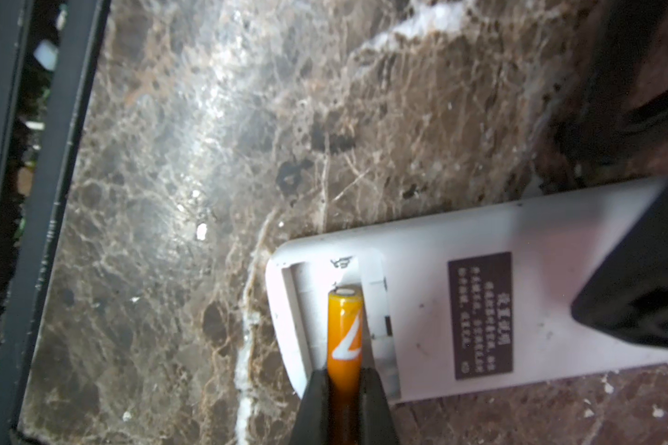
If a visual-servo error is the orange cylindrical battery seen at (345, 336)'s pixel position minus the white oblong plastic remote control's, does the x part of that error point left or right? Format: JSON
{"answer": "left"}
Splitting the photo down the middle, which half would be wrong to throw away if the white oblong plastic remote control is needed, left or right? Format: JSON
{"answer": "right"}
